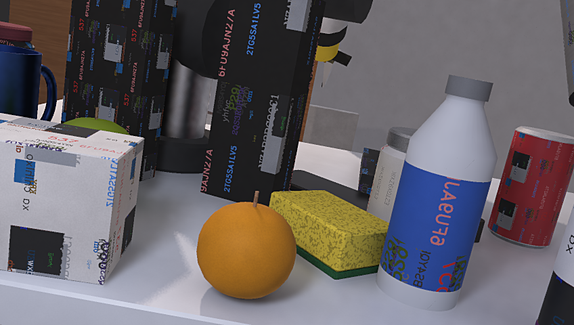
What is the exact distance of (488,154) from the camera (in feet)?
1.15

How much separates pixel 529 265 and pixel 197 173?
14.19 inches

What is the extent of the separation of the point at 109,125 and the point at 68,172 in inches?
5.59

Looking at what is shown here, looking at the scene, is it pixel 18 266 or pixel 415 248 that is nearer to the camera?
pixel 18 266

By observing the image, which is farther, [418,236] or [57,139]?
[418,236]

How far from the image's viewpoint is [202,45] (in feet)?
1.80

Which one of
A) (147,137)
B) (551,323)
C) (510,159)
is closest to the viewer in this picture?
(551,323)

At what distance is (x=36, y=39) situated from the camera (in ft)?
7.11

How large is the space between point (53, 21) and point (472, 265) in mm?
2125

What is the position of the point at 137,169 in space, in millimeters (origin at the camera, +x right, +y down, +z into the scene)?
(-104, 5, 363)

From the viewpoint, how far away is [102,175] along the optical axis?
305mm

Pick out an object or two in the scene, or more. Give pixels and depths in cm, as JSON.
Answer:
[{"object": "bottle", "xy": [440, 200], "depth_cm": 35.4}, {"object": "sponge", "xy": [332, 232], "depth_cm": 39.2}, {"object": "can", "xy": [533, 187], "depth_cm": 54.5}]

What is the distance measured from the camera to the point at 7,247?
0.31 m

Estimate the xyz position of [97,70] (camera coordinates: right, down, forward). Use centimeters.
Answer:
(-18.5, -8.9, 51.0)

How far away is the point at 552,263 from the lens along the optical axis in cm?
52.6

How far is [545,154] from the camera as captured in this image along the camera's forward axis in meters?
0.54

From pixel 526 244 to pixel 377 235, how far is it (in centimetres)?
24.1

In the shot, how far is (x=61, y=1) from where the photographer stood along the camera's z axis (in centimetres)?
213.1
